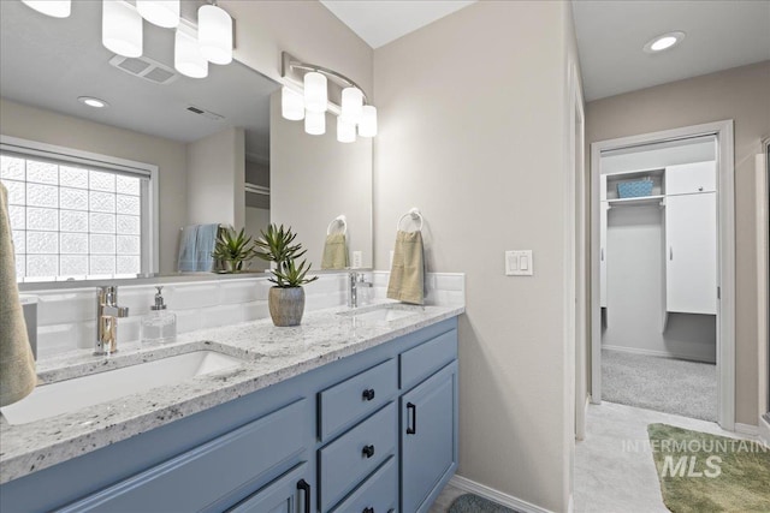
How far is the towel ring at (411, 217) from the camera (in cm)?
199.7
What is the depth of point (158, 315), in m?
1.104
